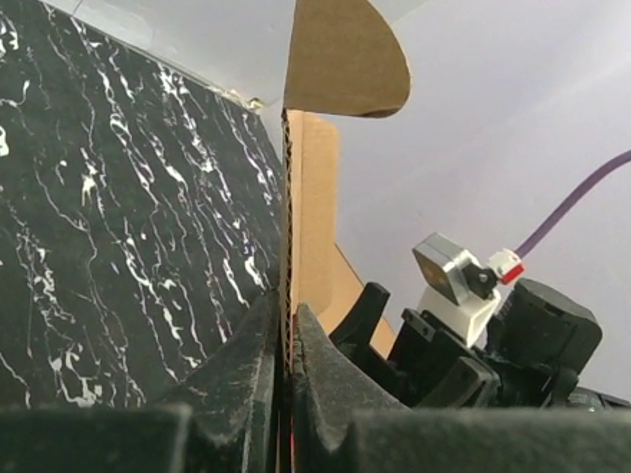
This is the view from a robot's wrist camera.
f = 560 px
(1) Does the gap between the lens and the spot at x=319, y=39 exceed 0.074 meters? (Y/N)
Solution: Y
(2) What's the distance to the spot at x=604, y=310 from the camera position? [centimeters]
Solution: ~77 centimeters
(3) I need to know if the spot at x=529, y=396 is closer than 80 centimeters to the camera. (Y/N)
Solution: Y
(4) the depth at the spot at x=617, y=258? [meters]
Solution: ~0.77 meters
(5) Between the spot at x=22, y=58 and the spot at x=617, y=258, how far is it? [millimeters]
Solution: ~742 millimeters
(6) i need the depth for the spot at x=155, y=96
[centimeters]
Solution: ~64 centimeters
